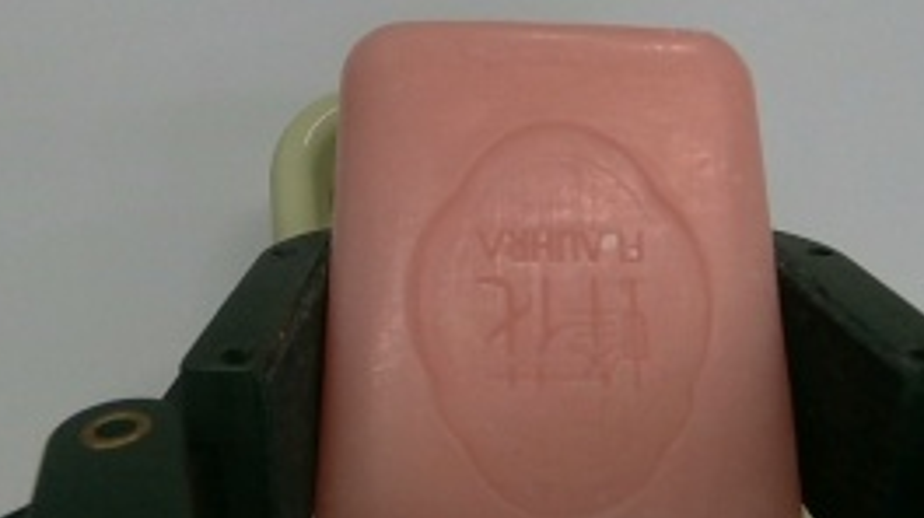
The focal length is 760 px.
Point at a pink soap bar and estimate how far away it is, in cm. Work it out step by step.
Location: (561, 509)
Edge pixels: (330, 343), (778, 343)
Size in pixels = 778 - 330 = 448 px
True size: about 4.8 cm
Distance from the camera = focal length * true size / size in pixels = 760 * 4.8 / 448 = 8.1 cm
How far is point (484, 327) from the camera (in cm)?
7.9
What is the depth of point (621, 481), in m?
0.076
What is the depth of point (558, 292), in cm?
8.0
